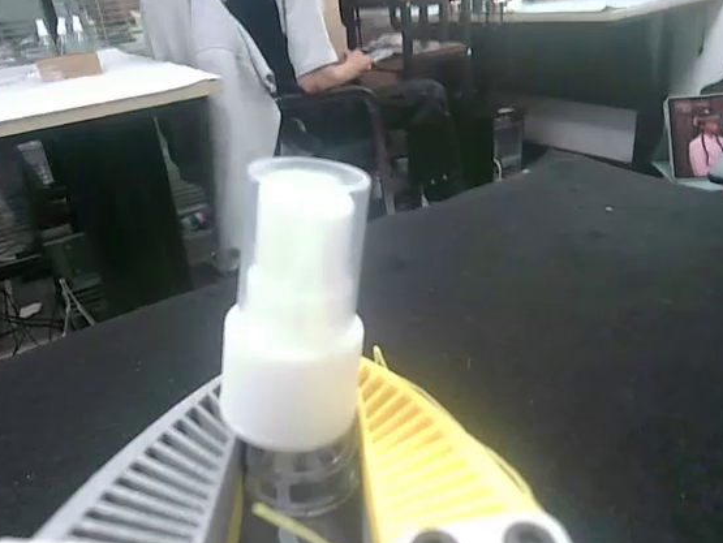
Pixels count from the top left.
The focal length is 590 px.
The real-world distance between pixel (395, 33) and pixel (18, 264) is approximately 104 centimeters.
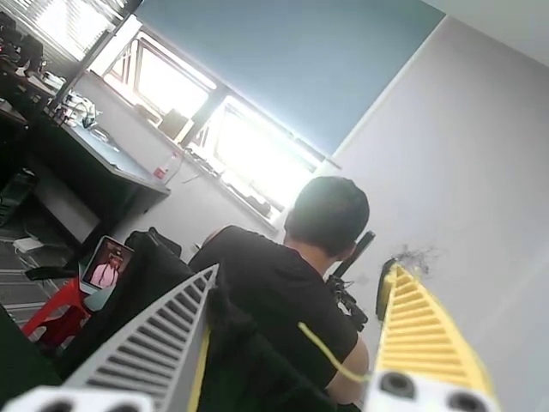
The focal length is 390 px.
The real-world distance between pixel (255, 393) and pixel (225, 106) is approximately 151 centimeters.
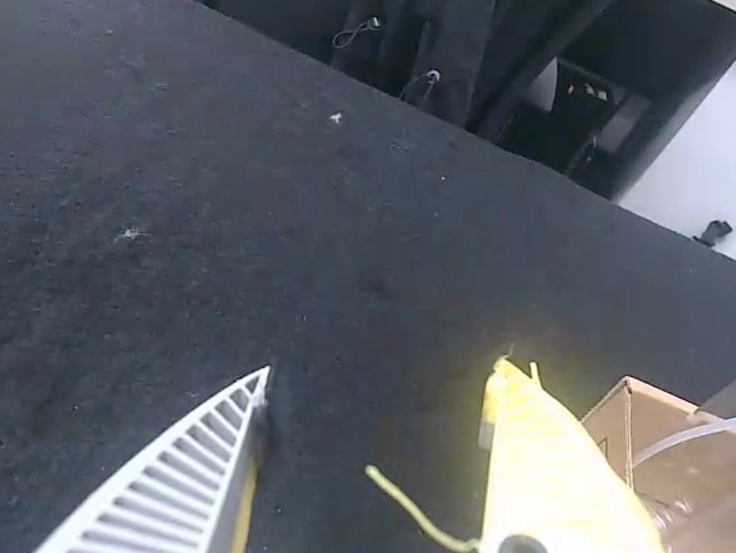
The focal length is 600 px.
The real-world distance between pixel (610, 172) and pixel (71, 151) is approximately 164 centimeters.
